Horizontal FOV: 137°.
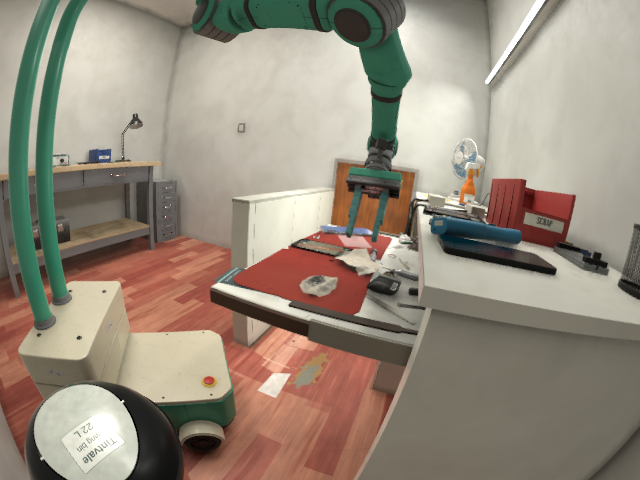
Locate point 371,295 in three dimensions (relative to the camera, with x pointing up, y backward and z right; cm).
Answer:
(-8.8, -41.1, 8.1)

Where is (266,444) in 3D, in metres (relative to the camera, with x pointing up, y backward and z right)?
(-0.671, -0.685, -0.176)

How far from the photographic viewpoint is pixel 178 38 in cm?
217.1

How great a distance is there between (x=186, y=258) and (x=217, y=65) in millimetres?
1891

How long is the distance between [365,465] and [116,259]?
7.863 feet

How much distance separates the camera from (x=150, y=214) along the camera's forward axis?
6.795 ft

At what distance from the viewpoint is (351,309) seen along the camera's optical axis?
35.9cm

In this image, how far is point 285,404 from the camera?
87.4cm

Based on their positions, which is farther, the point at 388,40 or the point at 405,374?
the point at 388,40

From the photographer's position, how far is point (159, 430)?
0.30m

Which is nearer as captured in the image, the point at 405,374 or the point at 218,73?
the point at 405,374

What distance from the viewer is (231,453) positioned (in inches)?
24.53

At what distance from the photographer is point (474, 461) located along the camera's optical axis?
0.23m

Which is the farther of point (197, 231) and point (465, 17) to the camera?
point (197, 231)

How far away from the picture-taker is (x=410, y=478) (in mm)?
266

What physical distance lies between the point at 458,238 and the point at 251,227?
0.85 meters

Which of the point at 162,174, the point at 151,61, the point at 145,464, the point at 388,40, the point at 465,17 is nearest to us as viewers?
the point at 145,464

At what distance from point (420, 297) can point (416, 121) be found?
6.020 ft

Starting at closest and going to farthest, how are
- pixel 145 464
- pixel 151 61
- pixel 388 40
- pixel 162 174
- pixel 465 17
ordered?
pixel 145 464, pixel 388 40, pixel 465 17, pixel 151 61, pixel 162 174

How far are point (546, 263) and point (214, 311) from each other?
5.009 ft

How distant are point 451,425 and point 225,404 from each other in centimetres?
65.2

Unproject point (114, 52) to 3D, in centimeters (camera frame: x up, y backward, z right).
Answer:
(179.1, -155.4, -196.3)

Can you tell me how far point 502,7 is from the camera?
922mm
